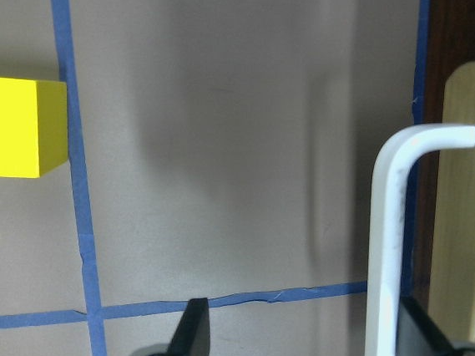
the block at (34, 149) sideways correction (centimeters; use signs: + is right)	-13.6
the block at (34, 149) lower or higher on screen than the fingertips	higher
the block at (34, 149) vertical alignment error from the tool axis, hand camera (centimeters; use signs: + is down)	-6.5
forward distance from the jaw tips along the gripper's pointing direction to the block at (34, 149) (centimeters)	4.9
